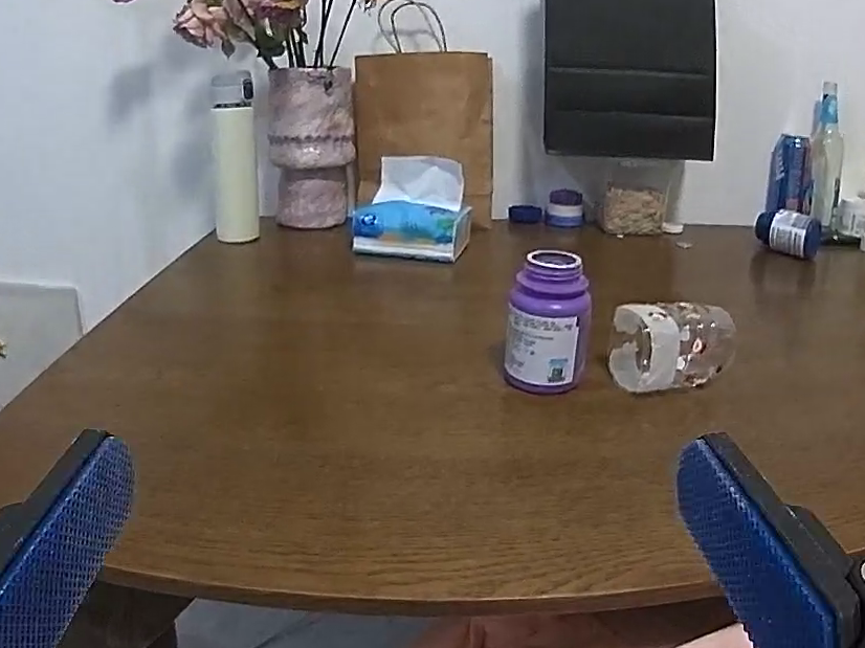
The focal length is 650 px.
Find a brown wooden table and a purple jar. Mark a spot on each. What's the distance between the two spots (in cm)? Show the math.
Brown wooden table: pixel (304, 421), depth ≈ 43.9 cm
Purple jar: pixel (547, 321), depth ≈ 46.0 cm
Gap across the image ≈ 18.7 cm
Depth gap = 46.0 - 43.9 = 2.1 cm
Distance = √(gap across the image² + depth gap²) = √(18.7² + 2.1²) = 18.8 cm
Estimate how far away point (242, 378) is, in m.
0.498
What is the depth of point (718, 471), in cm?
8.9
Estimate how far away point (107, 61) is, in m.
1.023
